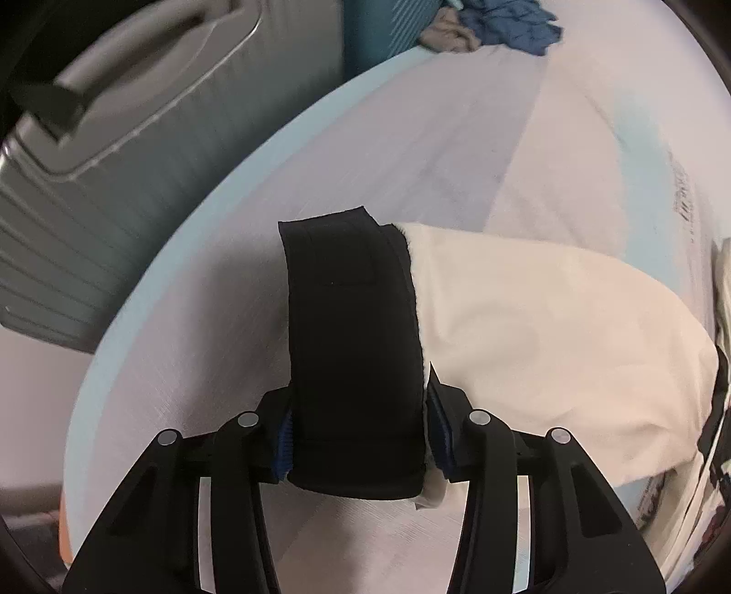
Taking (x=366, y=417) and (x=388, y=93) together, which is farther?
(x=388, y=93)

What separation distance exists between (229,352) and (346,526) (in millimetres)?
109

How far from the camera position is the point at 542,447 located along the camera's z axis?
64mm

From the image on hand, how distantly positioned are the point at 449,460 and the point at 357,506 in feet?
0.252

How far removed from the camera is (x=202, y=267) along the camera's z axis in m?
0.145

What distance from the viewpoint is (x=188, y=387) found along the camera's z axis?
12.5 cm

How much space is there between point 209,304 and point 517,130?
257mm

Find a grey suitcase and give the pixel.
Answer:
(105, 151)

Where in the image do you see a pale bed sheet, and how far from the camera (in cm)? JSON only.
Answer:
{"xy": [365, 160], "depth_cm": 16.7}

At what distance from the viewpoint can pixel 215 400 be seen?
0.407ft

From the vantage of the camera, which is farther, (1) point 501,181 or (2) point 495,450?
(1) point 501,181

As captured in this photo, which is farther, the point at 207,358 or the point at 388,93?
the point at 388,93

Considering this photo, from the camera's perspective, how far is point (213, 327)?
13.5cm

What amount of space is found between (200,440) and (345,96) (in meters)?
0.246

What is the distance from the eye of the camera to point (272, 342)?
0.134 metres

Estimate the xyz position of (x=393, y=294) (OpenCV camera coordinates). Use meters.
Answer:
(0.010, -0.002, 0.095)

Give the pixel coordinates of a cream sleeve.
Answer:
(548,347)

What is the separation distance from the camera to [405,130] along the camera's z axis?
174mm

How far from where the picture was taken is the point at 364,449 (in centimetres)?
8.4

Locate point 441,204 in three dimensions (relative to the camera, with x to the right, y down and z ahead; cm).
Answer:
(4.8, -5.8, 15.9)
